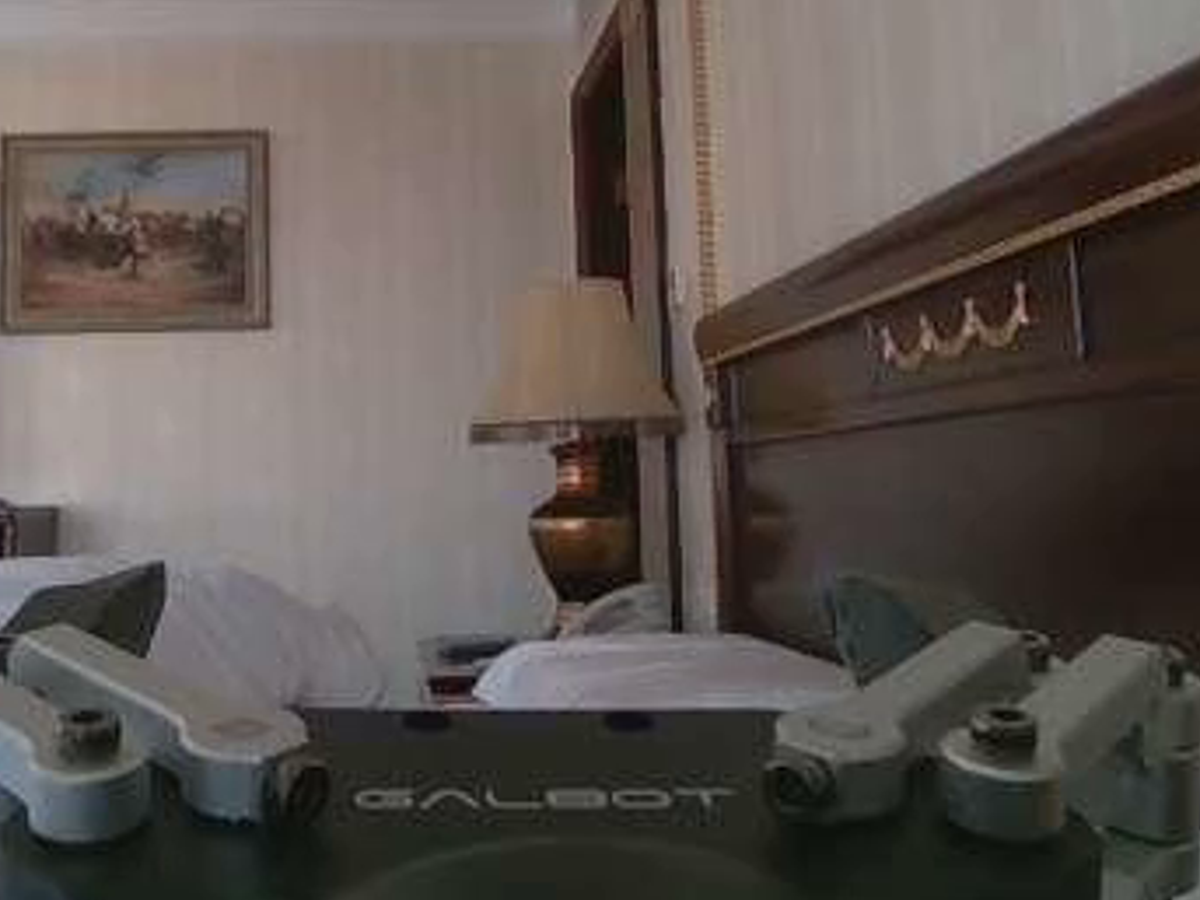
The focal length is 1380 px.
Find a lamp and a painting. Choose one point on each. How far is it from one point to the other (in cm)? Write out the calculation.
Lamp: pixel (579, 379), depth ≈ 264.7 cm
Painting: pixel (138, 229), depth ≈ 408.3 cm
Offset across the image ≈ 120.1 cm
Depth offset = 408.3 − 264.7 = 143.6 cm
Straight-line distance = √(offset across the image² + depth offset²) = √(120.1² + 143.6²) = 187.2 cm
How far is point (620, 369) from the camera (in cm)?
266.7
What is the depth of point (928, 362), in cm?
143.7
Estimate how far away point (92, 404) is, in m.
4.004
